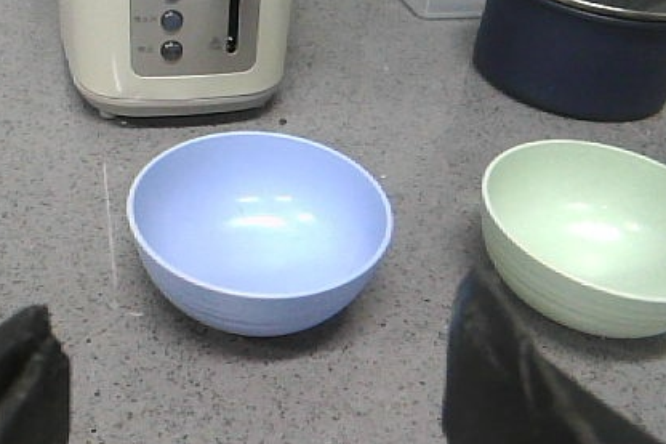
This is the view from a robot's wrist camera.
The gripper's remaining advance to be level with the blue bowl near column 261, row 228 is 32 cm.
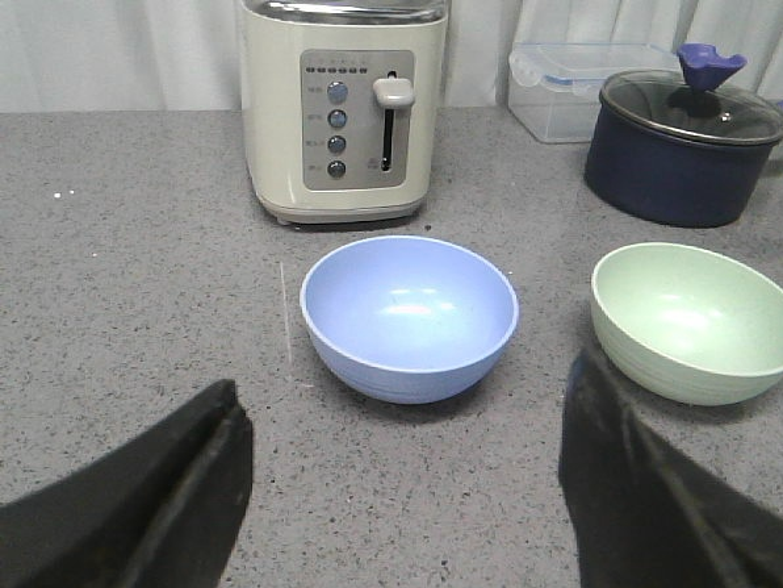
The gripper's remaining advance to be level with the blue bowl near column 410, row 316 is 32 cm.
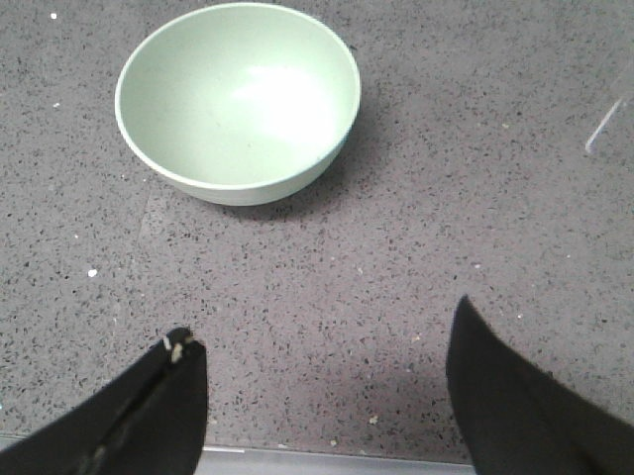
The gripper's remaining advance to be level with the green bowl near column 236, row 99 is 24 cm.
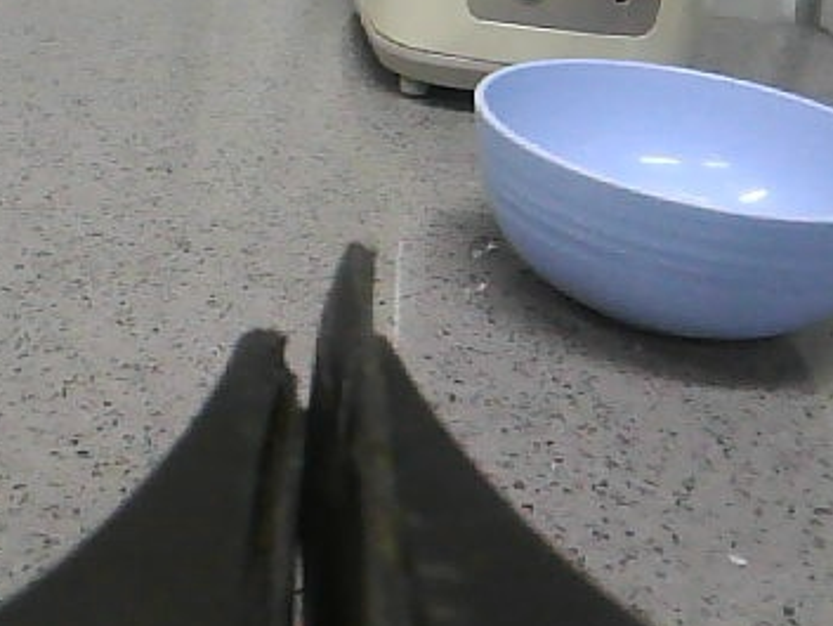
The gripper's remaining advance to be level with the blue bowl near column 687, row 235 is 18 cm.
